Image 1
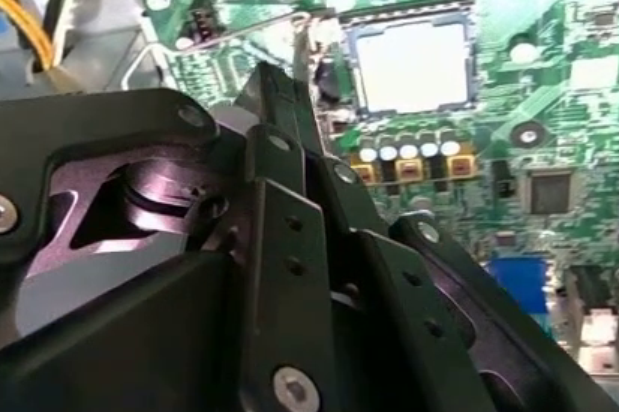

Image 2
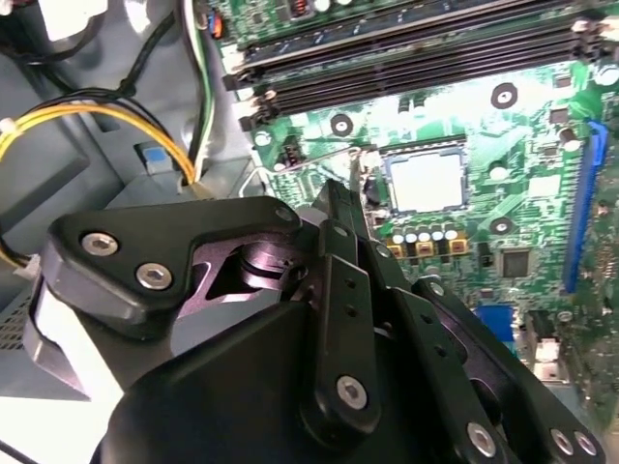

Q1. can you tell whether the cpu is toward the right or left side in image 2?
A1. right

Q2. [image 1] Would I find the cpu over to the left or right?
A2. right

